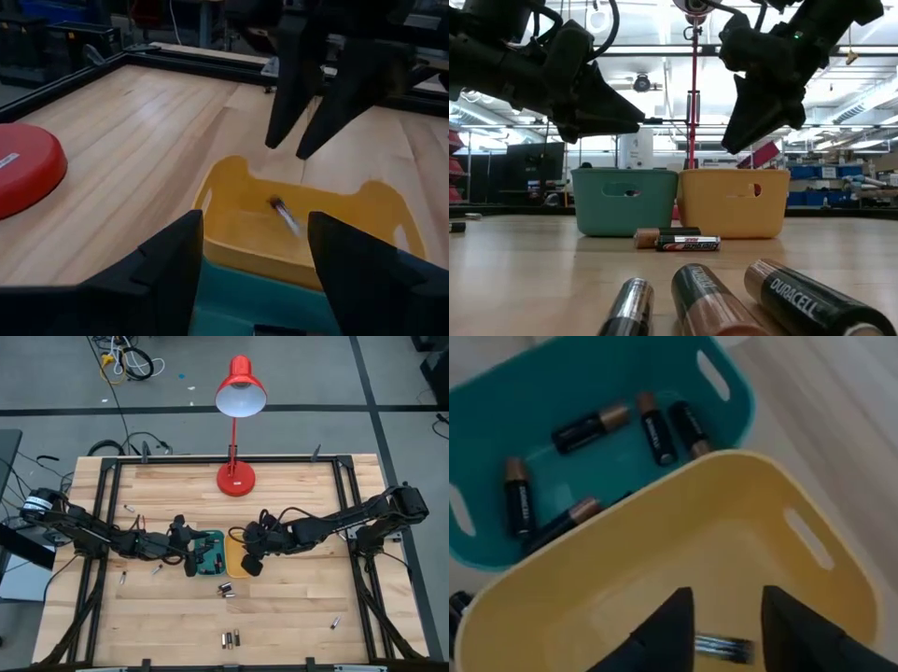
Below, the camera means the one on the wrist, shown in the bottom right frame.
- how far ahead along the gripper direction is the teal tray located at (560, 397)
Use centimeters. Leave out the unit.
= 13.7
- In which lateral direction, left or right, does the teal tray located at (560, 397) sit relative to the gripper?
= left
